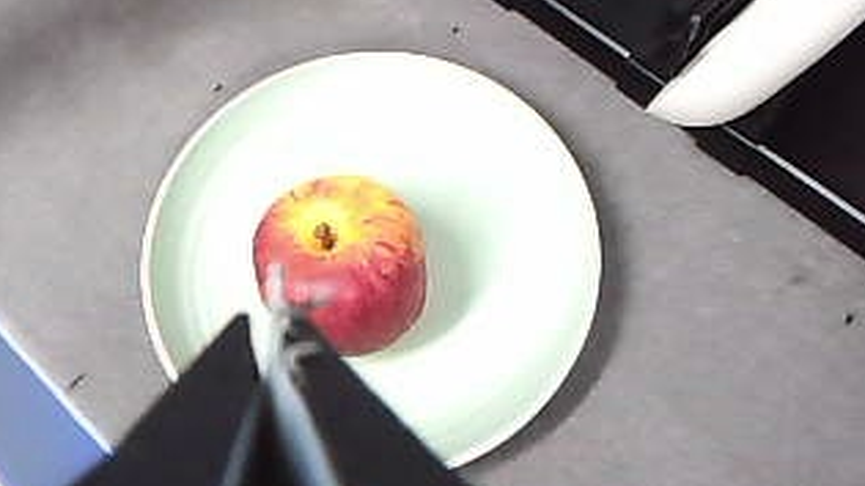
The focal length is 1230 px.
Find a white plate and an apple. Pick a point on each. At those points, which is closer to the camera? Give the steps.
White plate: at (424, 124), depth ≈ 58.4 cm
Apple: at (344, 245), depth ≈ 50.2 cm
Compare the depths: 50.2 < 58.4
Closer: apple
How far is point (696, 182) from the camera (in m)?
0.556
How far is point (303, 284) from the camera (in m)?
0.501
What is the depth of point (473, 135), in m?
0.575
